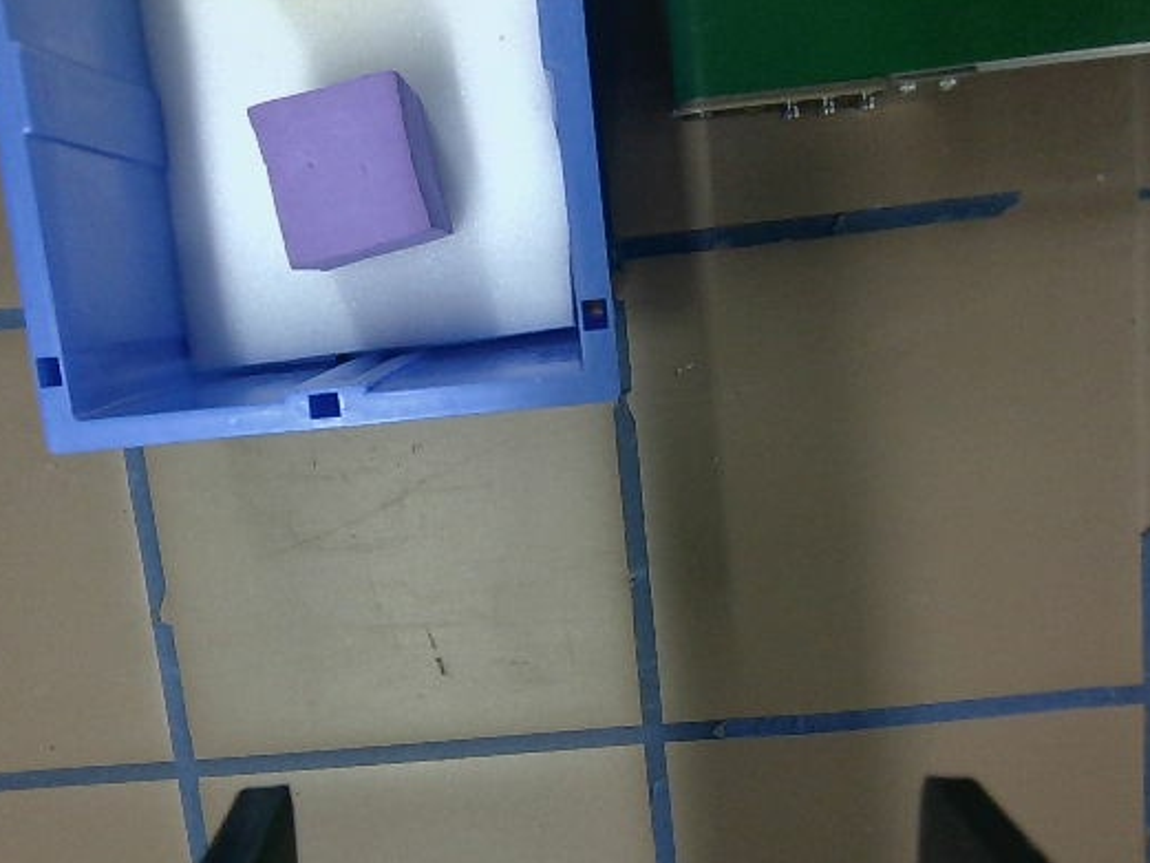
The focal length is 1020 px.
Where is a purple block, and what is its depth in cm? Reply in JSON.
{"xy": [345, 146], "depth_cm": 39.0}
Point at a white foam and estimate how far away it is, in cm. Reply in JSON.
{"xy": [433, 7], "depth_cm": 42.6}
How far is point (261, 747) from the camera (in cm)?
52.0
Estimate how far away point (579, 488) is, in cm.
48.5
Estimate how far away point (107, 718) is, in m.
0.524
